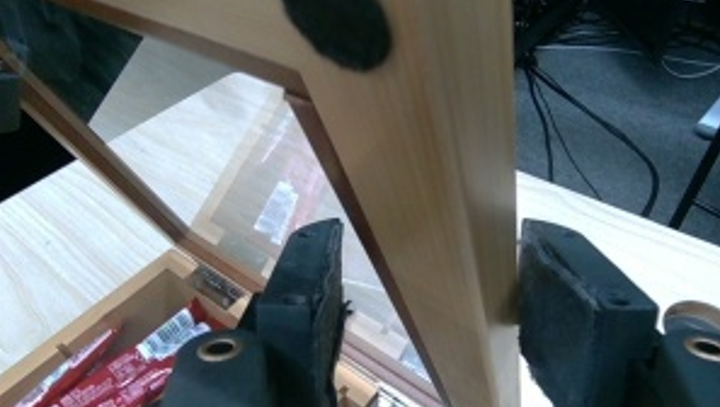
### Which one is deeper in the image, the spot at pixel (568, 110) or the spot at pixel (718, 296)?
the spot at pixel (568, 110)

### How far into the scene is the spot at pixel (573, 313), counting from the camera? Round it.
0.08 m

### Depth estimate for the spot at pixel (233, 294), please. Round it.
0.30 m

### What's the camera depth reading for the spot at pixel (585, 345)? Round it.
0.07 m

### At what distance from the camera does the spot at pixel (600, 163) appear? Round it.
1.42 m

